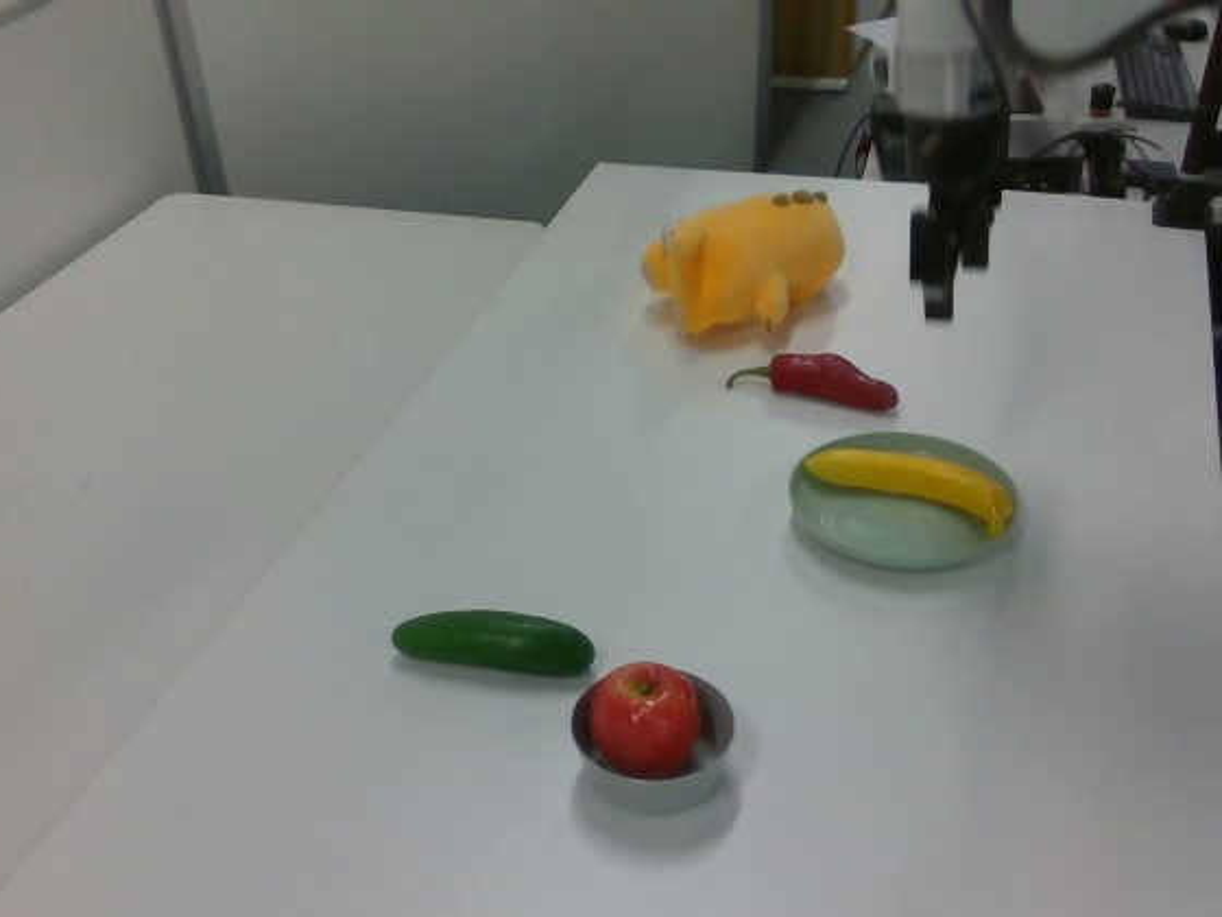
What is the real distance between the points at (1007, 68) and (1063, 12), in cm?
14.5
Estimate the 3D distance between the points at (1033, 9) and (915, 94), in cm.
15.7
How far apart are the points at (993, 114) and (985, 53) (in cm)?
5.9
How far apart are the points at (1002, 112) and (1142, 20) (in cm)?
17.5
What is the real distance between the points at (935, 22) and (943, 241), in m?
0.16
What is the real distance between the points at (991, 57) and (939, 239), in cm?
13.2
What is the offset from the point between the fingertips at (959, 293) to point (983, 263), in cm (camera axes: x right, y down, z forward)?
2.7, -2.9, 1.9
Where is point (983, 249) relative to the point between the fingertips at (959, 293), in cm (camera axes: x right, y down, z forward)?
2.4, -3.9, 1.2
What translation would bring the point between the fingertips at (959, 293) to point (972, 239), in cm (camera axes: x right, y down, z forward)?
1.5, -4.8, 1.2
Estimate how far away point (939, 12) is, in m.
0.94
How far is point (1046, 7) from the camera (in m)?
0.82
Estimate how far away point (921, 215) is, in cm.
101.2
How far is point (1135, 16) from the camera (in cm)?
81.9
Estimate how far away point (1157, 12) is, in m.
0.82
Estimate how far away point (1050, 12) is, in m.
0.82
